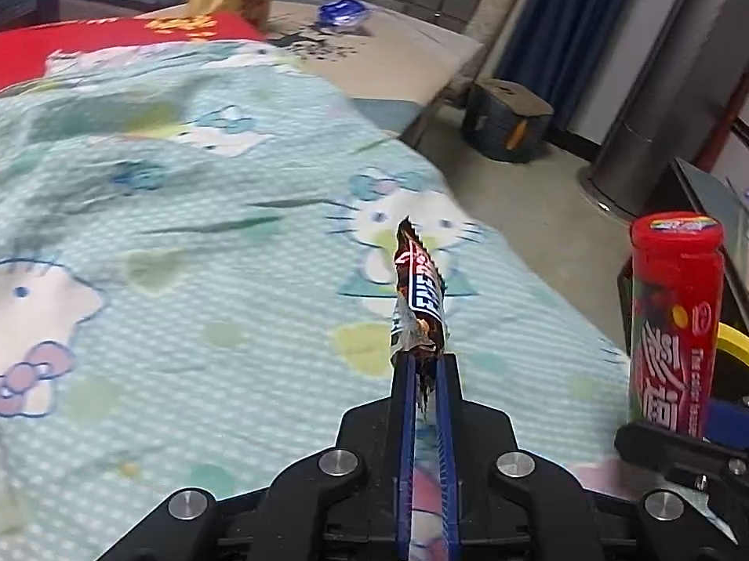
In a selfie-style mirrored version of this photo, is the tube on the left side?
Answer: Yes.
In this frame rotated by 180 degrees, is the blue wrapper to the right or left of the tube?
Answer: Right.
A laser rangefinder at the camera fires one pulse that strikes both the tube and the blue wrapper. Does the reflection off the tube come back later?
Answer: No.
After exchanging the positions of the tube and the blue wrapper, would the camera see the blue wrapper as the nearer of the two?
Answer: Yes.
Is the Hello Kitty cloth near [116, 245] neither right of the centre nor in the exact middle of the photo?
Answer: Yes.
